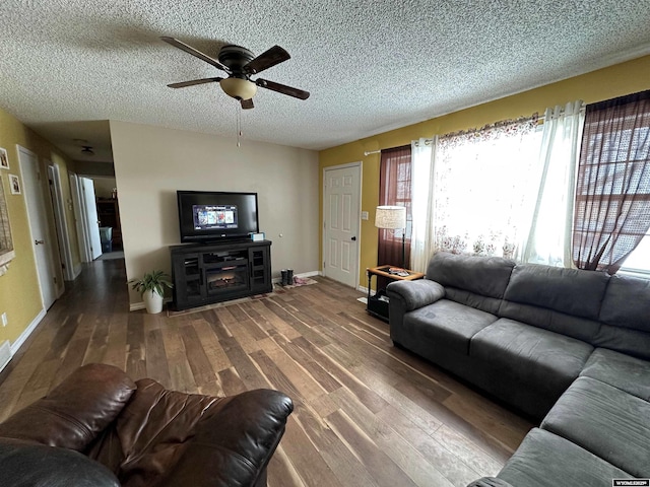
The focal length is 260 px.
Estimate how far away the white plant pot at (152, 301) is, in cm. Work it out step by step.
Endpoints: (151, 289), (151, 314)
Actual size: about 31.6 cm
Size in the image = 314 - 289 = 25 px
Depth = focal length * actual size / size in the image = 260 * 31.6 / 25 = 328.6 cm
